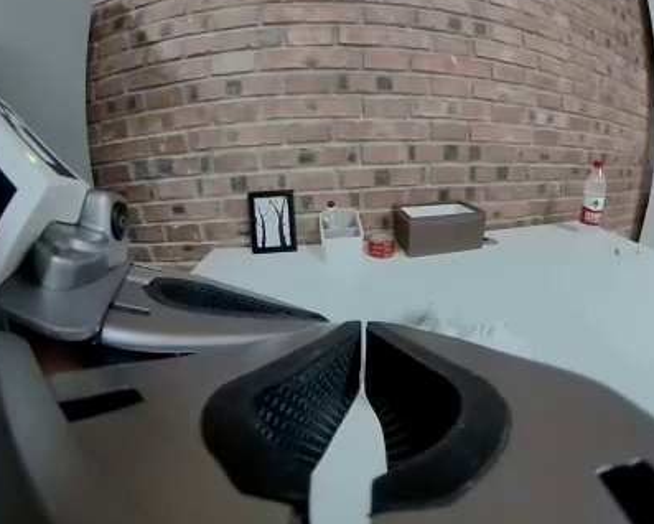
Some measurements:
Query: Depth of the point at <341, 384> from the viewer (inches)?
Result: Roughly 3.9 in from the viewpoint.
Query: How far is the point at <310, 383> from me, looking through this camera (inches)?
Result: Around 3.2 in.
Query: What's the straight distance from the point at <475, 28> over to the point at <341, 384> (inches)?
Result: About 31.1 in apart.
